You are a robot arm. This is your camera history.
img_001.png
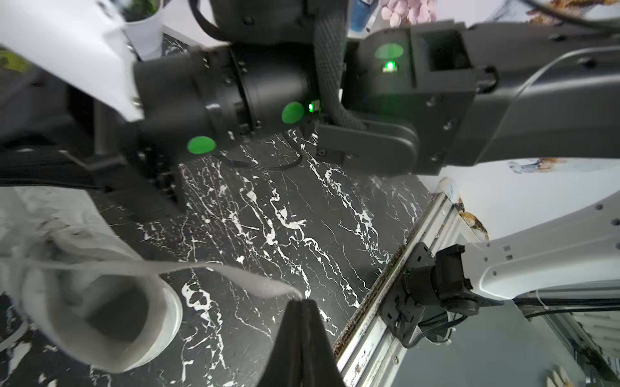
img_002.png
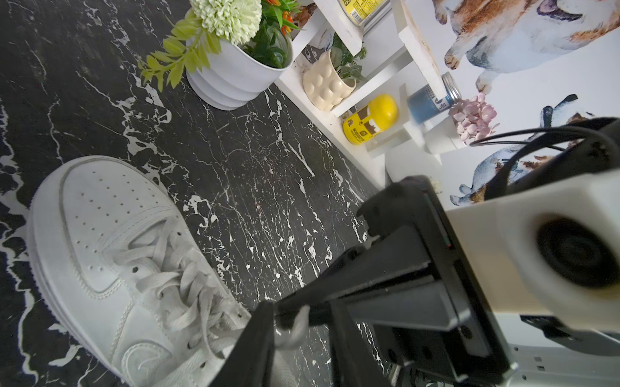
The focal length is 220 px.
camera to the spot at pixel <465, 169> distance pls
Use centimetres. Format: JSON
{"result_cm": 59.6}

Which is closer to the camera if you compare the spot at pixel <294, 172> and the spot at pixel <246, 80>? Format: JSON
{"result": "spot at pixel <246, 80>"}

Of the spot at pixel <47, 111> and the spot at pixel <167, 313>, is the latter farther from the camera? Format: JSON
{"result": false}

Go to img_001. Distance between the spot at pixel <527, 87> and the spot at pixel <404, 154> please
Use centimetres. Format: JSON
{"result_cm": 5.8}

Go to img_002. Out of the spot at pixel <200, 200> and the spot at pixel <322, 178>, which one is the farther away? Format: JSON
{"result": "spot at pixel <322, 178>"}

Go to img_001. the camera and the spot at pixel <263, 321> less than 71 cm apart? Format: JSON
{"result": true}

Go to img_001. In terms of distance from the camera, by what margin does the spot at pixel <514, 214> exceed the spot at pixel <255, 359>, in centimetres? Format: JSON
{"result_cm": 24.6}

